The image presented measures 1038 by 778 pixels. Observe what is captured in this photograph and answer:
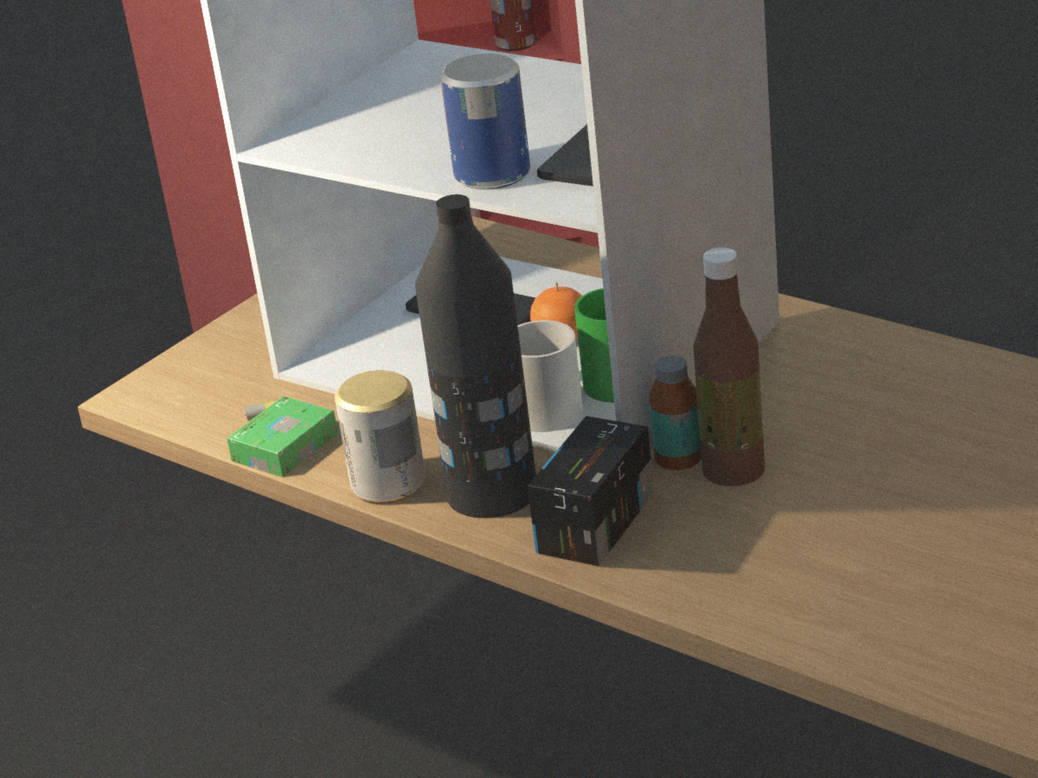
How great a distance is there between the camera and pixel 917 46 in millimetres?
4394

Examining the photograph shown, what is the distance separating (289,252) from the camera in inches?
87.32

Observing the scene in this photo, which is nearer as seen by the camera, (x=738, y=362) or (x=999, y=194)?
(x=738, y=362)

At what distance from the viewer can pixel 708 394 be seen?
6.365 feet

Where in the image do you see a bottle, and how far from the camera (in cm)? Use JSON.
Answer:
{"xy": [727, 379], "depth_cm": 192.4}

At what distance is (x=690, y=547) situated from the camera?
6.257ft

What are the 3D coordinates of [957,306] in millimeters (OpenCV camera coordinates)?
(721, -136, 3450)

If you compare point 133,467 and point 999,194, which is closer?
point 133,467

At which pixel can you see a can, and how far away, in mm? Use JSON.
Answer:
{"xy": [381, 436], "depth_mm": 1979}

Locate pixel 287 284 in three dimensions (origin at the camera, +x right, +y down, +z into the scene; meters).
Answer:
(-0.245, -0.110, 2.227)

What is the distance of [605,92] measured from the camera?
1842 millimetres

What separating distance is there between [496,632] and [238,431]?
2.682 ft

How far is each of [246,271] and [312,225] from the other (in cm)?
105.0

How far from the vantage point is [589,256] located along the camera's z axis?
2416 millimetres

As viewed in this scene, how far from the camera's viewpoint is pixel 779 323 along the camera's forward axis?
2.237m

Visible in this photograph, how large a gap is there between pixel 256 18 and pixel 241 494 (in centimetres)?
123.0

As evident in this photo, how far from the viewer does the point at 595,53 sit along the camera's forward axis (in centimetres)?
181.3

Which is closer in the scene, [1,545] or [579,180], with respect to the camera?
[579,180]

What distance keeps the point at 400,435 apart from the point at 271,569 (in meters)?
1.079
